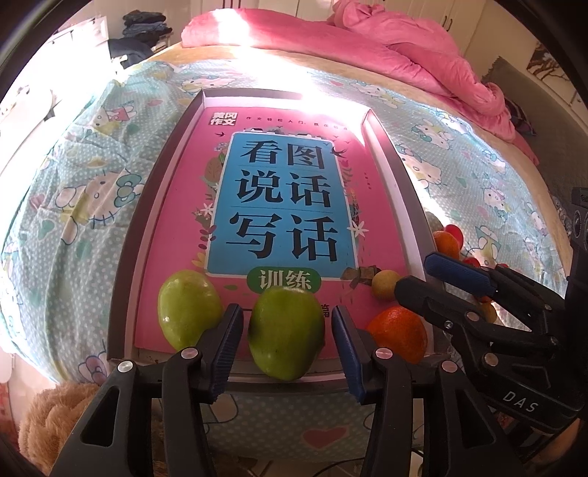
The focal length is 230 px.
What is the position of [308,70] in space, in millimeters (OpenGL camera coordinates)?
(42, 393, -375)

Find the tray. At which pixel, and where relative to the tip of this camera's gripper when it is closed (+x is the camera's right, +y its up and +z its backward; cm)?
(147, 220), offset (-10.7, 5.8, -1.7)

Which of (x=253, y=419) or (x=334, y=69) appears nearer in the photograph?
(x=253, y=419)

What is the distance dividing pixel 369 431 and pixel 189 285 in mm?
164

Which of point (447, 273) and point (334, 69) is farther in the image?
point (334, 69)

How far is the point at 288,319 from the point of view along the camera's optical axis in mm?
108

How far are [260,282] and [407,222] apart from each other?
140mm

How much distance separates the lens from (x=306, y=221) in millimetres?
180

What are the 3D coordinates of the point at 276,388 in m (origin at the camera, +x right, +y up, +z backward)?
(-0.007, -0.074, -0.108)

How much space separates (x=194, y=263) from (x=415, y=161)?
12.14 inches

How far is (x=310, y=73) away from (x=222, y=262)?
448mm

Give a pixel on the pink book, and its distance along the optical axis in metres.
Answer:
[176,235], 0.158 metres

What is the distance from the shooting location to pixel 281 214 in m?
0.18

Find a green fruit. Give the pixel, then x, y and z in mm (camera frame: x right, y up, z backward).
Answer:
(287, 332), at (-1, -39, -105)

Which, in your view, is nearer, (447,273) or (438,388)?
(438,388)

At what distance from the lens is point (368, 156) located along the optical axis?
236mm

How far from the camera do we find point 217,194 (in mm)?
180

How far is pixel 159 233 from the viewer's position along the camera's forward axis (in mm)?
156

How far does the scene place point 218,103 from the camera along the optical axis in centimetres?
23.6

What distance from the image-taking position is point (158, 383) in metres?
0.06
